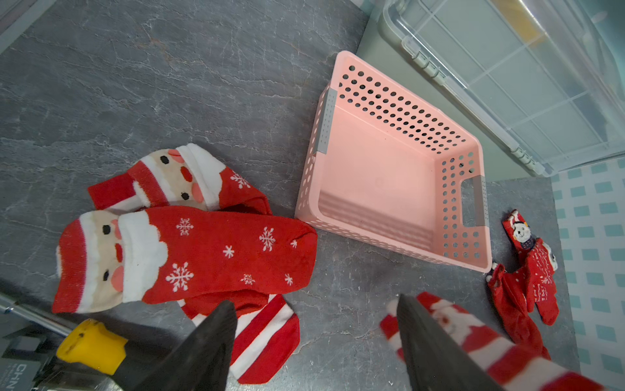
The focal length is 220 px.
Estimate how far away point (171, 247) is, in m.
0.20
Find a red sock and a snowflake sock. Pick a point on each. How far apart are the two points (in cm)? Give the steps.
Red sock: at (506, 292), depth ≈ 44.1 cm
Snowflake sock: at (181, 175), depth ≈ 21.7 cm
Offset in the image plane ≈ 55.9 cm
Depth offset = 44.1 - 21.7 = 22.4 cm
Total distance = √(offset in the image plane² + depth offset²) = √(55.9² + 22.4²) = 60.2 cm
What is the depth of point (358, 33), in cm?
42.8
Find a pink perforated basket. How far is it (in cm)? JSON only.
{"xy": [391, 158], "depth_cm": 38.3}
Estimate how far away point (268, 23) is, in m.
0.34
